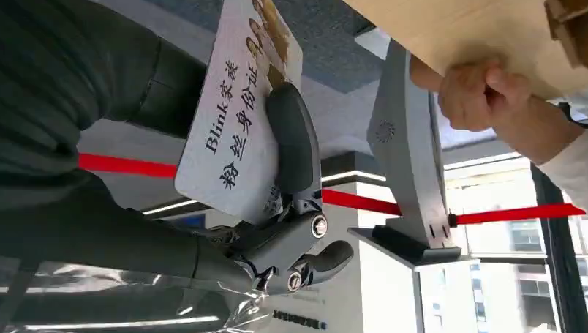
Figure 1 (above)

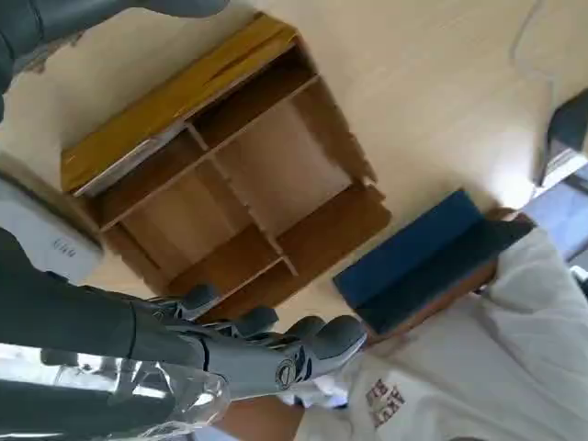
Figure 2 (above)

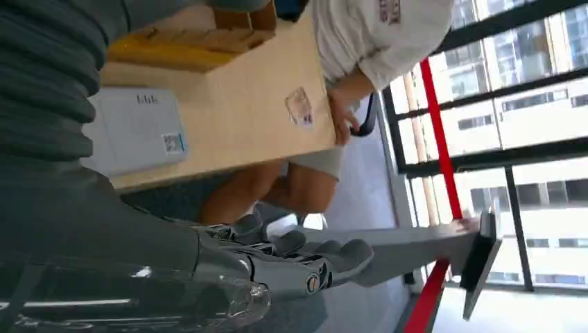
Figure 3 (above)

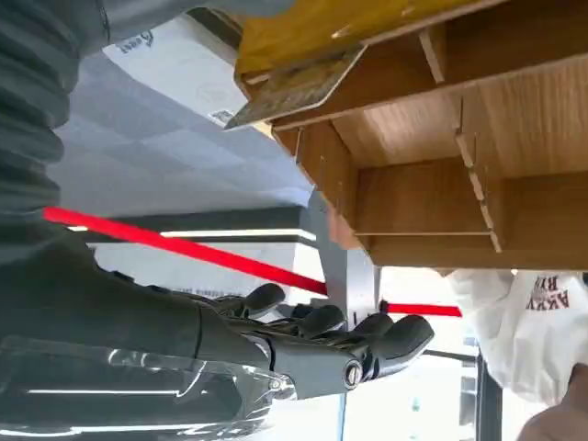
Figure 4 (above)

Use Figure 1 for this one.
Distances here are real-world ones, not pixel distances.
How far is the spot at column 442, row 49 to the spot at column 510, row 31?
~6.6 cm.
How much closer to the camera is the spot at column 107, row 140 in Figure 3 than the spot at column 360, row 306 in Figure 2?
25.4 cm.
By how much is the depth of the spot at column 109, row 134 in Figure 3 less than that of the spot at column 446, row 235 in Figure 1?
91.3 cm.
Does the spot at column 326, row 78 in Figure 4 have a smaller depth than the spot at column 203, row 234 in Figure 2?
Yes.
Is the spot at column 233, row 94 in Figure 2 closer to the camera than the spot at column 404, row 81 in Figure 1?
Yes.
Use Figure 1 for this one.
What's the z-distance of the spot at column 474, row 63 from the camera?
~38.1 cm.
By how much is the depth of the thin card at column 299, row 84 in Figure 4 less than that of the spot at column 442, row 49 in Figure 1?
18.5 cm.
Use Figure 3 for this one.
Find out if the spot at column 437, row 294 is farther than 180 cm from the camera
No.
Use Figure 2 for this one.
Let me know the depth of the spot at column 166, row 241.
~34.2 cm.
